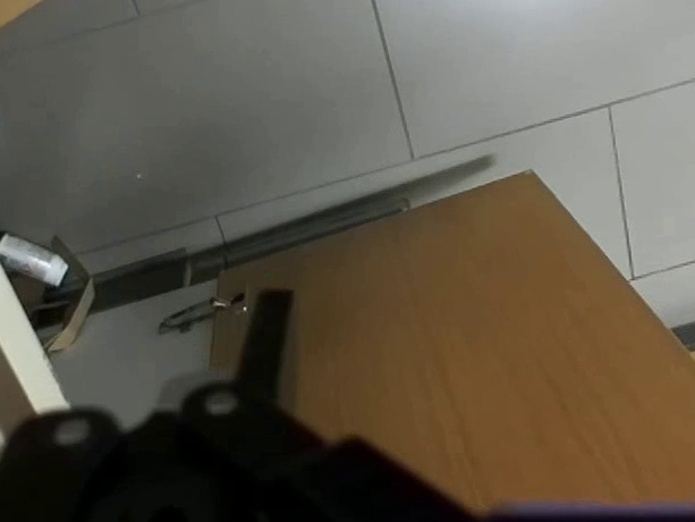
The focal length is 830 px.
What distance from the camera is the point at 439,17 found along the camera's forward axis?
113.5 cm

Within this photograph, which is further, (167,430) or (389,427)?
(389,427)

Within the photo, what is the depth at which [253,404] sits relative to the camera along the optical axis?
0.117 metres

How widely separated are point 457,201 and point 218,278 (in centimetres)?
33.8

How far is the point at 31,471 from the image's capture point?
10.1 centimetres

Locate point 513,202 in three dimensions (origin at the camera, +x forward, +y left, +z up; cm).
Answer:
(105.8, -21.2, 7.5)

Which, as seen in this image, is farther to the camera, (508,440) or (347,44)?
(347,44)

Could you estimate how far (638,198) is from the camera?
1.290 meters

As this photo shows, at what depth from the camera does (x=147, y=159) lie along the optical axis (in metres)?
1.184

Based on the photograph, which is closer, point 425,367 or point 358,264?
point 425,367

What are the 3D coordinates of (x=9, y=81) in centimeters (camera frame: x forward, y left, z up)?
(111.7, 45.3, 24.2)

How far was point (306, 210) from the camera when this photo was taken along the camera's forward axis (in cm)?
124.2

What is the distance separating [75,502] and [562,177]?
1.230 meters

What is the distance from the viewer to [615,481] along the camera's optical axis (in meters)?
0.616

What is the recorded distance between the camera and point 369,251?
105.2 cm

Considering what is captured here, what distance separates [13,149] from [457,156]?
0.631 meters

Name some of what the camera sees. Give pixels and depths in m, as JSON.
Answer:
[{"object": "unit door", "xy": [468, 329], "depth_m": 0.841}]

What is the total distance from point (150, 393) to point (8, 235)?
1.306ft
